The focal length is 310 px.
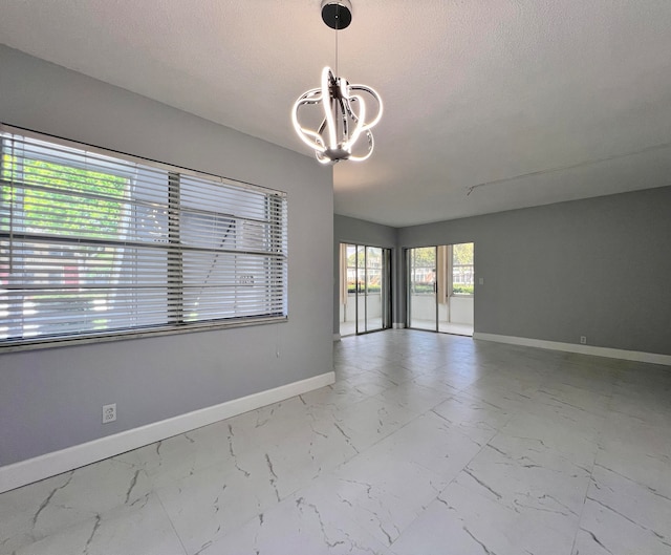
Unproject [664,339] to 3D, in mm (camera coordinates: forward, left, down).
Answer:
(4387, -4722, 889)

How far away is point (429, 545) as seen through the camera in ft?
4.62

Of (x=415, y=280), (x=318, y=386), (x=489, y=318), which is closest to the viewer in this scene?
(x=318, y=386)

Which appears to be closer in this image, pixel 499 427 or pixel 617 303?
pixel 499 427

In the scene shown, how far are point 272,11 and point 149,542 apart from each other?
2646 millimetres

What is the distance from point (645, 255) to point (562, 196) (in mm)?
1408

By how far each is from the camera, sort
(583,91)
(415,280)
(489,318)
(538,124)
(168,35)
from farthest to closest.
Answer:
(415,280) > (489,318) > (538,124) > (583,91) > (168,35)

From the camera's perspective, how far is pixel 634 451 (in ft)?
7.11

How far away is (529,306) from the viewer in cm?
566

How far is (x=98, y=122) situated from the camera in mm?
2090

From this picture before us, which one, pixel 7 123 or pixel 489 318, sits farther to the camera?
pixel 489 318

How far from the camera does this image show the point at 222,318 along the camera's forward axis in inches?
108

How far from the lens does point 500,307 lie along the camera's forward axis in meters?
6.04

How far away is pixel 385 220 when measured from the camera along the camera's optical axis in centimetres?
691

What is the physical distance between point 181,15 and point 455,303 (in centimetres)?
834

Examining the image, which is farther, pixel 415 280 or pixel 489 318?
pixel 415 280

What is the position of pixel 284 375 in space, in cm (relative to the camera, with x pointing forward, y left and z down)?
(311, 52, 99)

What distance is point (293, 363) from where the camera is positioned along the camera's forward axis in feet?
10.5

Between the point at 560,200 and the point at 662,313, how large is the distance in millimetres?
2173

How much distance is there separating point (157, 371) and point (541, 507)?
2.61 m

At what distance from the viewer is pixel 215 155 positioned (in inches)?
104

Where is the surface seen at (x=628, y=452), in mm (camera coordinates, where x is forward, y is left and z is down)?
(2154, -2068, 1235)

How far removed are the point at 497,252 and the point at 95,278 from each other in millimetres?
6295
